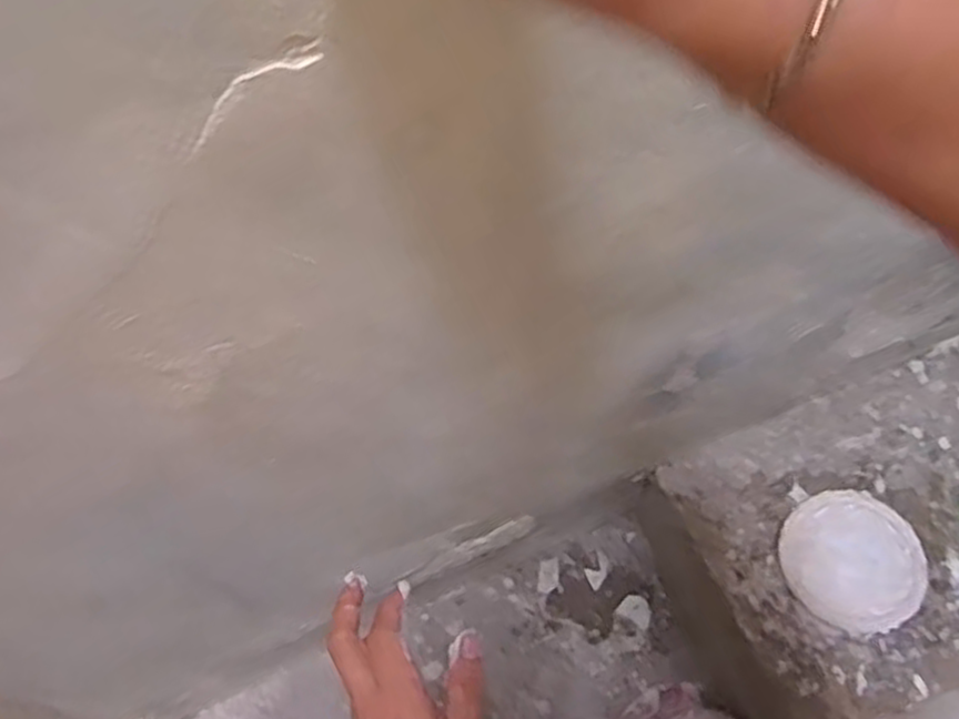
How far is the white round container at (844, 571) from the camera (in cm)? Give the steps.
Opposite edges: (779, 562), (927, 562)
True span ~ 18.6 cm
Apparent span = 927 - 779 = 148 px
Focal length ~ 840 px
Depth = focal length * true span / apparent span = 840 * 18.6 / 148 = 105.6 cm
